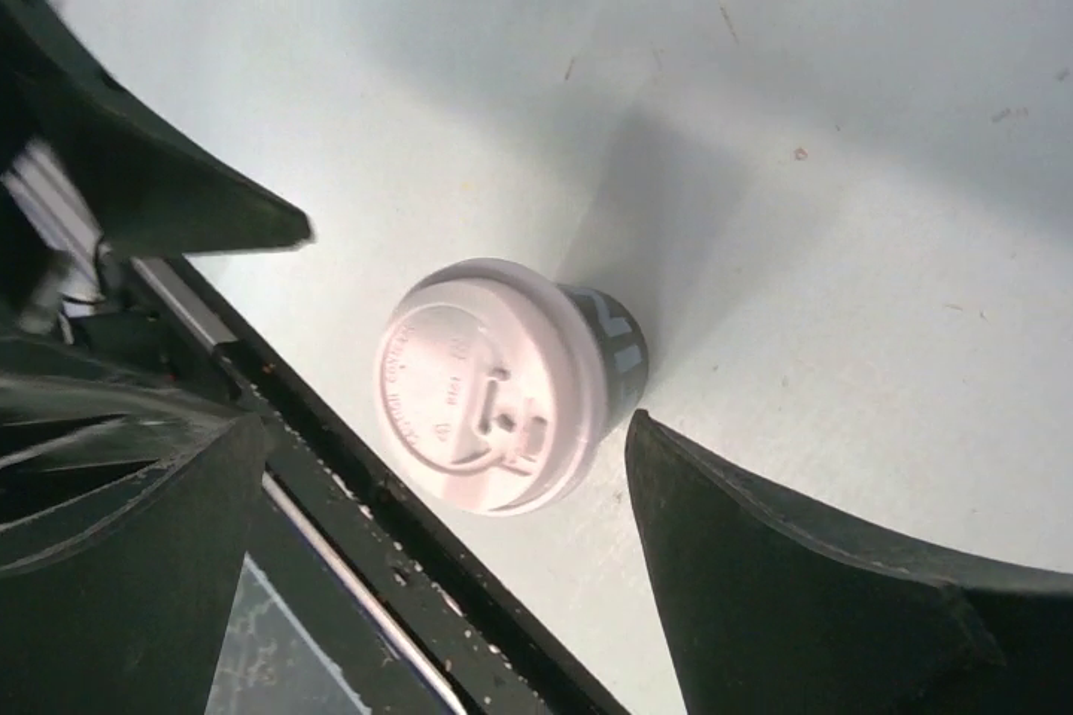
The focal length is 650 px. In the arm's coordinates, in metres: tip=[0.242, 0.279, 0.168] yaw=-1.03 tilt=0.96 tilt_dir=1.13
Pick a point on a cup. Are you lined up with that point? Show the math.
Cup: at (511, 371)
Going straight down, the gripper lands at: (560, 394)
Offset right in the picture ≈ -0.017 m
Offset up in the picture ≈ 0.006 m
Picture right, in the arm's axes = (cos(yaw), sin(yaw)) = (cos(-1.03), sin(-1.03)) = (0.515, -0.857)
Picture up, in the arm's axes = (-sin(yaw), cos(yaw)) = (0.857, 0.515)
Move = offset right · picture right + offset up · picture up = -0.017 · (0.515, -0.857) + 0.006 · (0.857, 0.515) = (-0.004, 0.018) m
Target = tip + move = (0.242, 0.279) + (-0.004, 0.018) = (0.238, 0.297) m
Length of the move = √((-0.004)² + 0.018²) = 0.018 m
Lined up (within 0.02 m)? 0.018 < 0.02, so yes
